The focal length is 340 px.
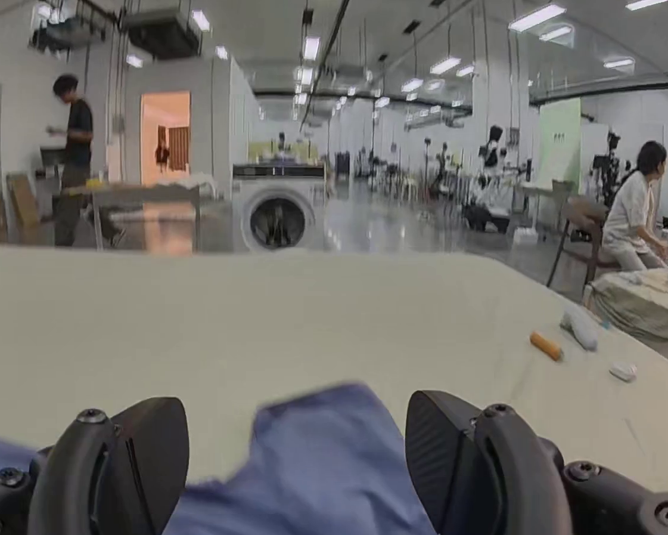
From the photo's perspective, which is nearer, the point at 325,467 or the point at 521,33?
the point at 325,467

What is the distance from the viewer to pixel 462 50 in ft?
22.712

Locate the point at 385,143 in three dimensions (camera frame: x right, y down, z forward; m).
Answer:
(1.315, -3.031, 7.933)

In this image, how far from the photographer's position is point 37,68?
11.668ft

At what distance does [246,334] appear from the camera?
21.45 inches

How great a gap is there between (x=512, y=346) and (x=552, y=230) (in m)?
5.597

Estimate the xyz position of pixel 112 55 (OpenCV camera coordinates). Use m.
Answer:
(-4.259, -4.123, 4.774)

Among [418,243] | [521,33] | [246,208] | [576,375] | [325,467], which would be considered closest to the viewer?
[325,467]

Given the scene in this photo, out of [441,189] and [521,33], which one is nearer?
[521,33]

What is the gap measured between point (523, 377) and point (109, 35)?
7.694 metres

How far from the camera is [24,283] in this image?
0.630 m

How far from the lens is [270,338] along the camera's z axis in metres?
0.537

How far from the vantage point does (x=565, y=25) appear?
5.883m

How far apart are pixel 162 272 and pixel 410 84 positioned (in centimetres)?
863.7

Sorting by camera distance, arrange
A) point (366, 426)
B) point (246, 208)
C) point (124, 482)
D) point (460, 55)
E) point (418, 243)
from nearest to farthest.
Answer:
point (124, 482), point (366, 426), point (246, 208), point (418, 243), point (460, 55)

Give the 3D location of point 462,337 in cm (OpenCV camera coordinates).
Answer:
(22.7, 12.5, 56.6)

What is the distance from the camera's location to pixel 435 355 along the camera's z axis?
508 millimetres

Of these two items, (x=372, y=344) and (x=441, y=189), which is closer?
(x=372, y=344)

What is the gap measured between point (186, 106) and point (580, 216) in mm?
7095

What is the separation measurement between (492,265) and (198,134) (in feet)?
21.713

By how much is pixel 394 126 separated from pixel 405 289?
798.4 cm

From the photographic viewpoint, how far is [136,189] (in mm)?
1771

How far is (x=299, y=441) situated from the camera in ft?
1.045
